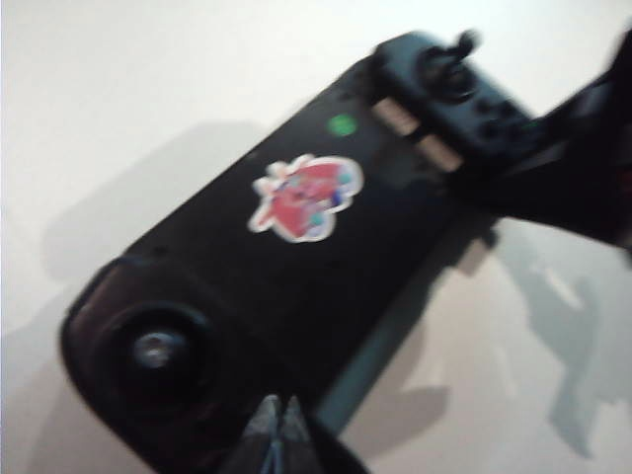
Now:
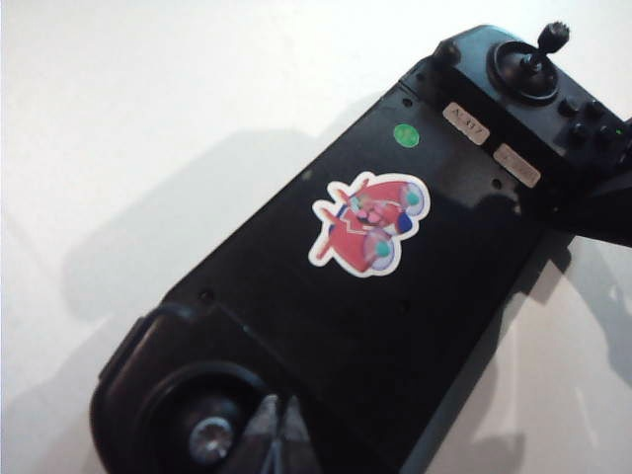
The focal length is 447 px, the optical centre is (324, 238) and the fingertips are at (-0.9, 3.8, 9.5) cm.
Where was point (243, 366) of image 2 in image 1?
[189, 306]
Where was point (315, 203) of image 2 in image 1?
[259, 180]
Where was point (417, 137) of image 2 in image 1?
[352, 127]
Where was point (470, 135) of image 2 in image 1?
[400, 126]
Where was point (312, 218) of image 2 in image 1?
[255, 192]
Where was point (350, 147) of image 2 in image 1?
[291, 134]
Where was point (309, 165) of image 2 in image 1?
[255, 148]
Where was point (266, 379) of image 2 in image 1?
[210, 317]
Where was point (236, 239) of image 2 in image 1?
[187, 208]
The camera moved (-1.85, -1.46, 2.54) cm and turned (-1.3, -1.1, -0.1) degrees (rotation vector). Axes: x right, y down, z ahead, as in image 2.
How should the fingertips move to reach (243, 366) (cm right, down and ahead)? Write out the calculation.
Match in image 1: (189, 306)
Lens distortion: small
Corrected for the turn = (189, 306) rotated by (1.3, 1.1, 0.1) degrees = (199, 295)
Shift in y = 295 − 366 = -71 px
Pixels from centre = 295 − 238 = 57 px
Depth = (focal length × move down − pixels from centre × move ahead) ÷ shift = (447 × (-1.46) − 57 × 2.54) ÷ (-71) = (-652.62 − 144.78) ÷ (-71) = -797.4 ÷ (-71) = 11.2 cm
Right of the camera = (x − centre x) × depth ÷ focal length = (243 − 324) × 11.2 ÷ 447 = -2.0 cm
Down from the camera = (y − centre y) × depth ÷ focal length = (366 − 238) × 11.2 ÷ 447 = 3.2 cm
Offset = (right, down, depth) − fingertips = (-2.0, 3.2, 11.2) − (-0.9, 3.8, 9.5) = (-1.1, -0.6, 1.7) cm
Between the fingers? no
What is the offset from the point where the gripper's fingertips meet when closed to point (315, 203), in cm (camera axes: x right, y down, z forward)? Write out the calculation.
Match in image 1: (259, 180)
Lens distortion: small
Corrected for the turn = (259, 180) rotated by (1.3, 1.1, 0.1) degrees = (268, 170)
Shift in x = 268 − 315 = -47 px
Pixels from centre = 268 − 324 = -56 px
Depth = (focal length × move right − pixels from centre × move ahead) ÷ shift = (447 × (-1.85) − (-56) × 2.54) ÷ (-47) = (-826.95 − (-142.24)) ÷ (-47) = -684.71 ÷ (-47) = 14.6 cm
Right of the camera = (x − centre x) × depth ÷ focal length = (315 − 324) × 14.6 ÷ 447 = -0.3 cm
Down from the camera = (y − centre y) × depth ÷ focal length = (203 − 238) × 14.6 ÷ 447 = -1.1 cm
Offset = (right, down, depth) − fingertips = (-0.3, -1.1, 14.6) − (-0.9, 3.8, 9.5) = (0.6, -4.9, 5.1) cm
Between the fingers? no
